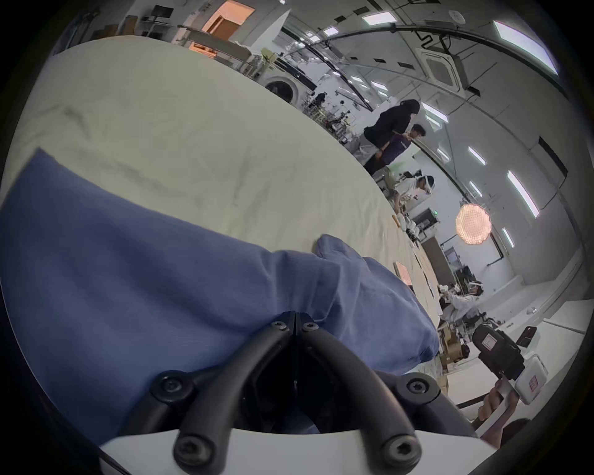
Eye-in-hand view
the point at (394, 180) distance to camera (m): 2.266
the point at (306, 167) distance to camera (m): 0.300
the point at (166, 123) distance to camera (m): 0.120
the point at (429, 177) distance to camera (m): 1.824
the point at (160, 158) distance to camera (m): 0.102
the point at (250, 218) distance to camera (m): 0.143
